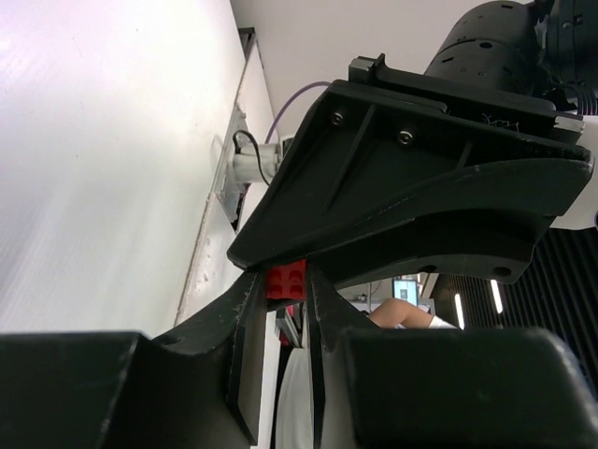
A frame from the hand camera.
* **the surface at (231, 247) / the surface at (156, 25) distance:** 0.37m
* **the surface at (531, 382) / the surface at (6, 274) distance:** 0.28m
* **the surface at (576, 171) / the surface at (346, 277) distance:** 0.09m
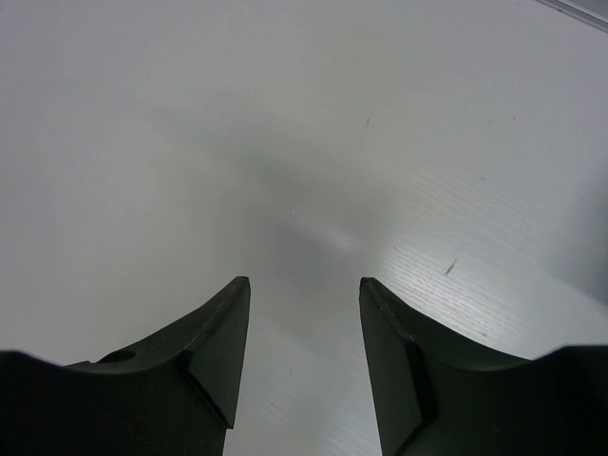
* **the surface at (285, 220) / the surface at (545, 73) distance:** 0.23m
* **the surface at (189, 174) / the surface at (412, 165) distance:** 0.19m
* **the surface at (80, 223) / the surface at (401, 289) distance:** 0.29m
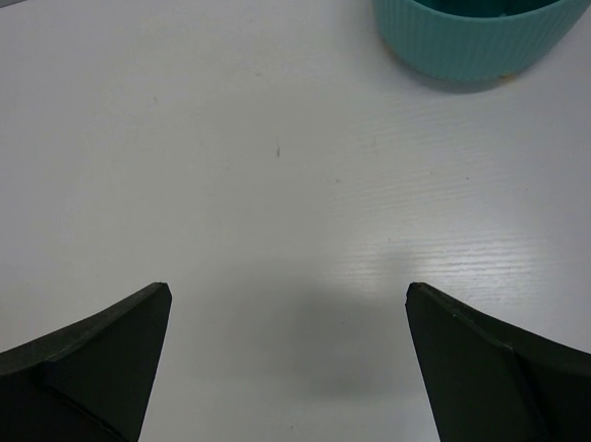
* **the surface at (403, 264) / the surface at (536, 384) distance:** 0.23m
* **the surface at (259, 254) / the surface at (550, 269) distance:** 0.21m
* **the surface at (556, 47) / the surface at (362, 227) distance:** 0.19m
